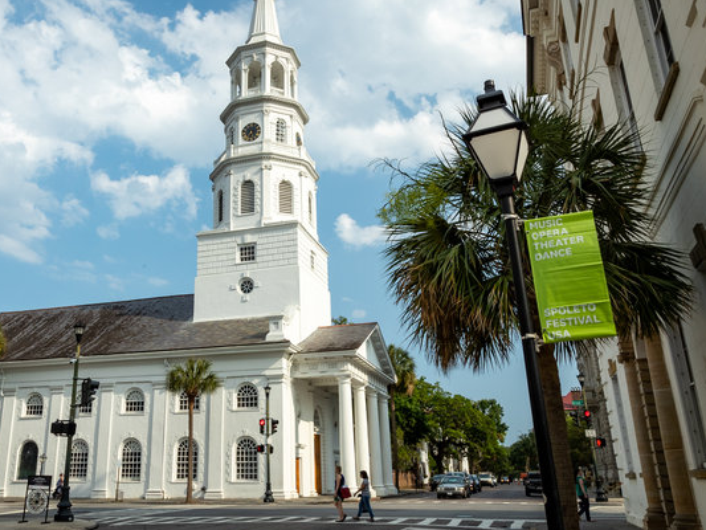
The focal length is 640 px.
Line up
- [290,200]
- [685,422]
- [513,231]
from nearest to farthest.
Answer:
[513,231] < [685,422] < [290,200]

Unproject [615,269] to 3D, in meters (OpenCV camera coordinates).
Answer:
(3.13, 0.06, 8.37)

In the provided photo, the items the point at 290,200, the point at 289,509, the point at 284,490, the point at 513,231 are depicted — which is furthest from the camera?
the point at 290,200

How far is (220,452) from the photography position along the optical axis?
130 ft

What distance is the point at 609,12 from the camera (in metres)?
12.1

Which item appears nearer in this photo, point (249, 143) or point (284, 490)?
point (284, 490)

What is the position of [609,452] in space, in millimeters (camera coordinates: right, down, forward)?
(17949, 13410, 48689)

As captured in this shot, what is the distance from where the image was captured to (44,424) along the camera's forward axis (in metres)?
42.1

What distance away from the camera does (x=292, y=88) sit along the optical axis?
48.7m

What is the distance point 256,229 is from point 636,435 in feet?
107

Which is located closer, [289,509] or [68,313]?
[289,509]

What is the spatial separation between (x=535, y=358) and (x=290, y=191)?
137 feet

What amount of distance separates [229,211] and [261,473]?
60.0 feet

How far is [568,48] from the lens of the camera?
704 inches

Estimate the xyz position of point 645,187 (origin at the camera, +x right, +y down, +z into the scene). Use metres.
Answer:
(4.33, -1.16, 10.42)

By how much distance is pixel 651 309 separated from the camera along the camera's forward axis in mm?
8701

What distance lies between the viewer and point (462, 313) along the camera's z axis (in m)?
9.43

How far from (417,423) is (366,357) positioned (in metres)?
20.2

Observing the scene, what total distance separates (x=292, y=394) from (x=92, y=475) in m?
14.6

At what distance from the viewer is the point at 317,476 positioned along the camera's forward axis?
144 ft

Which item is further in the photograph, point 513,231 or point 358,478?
point 358,478

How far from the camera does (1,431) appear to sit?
42410mm

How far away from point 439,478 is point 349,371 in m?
9.41
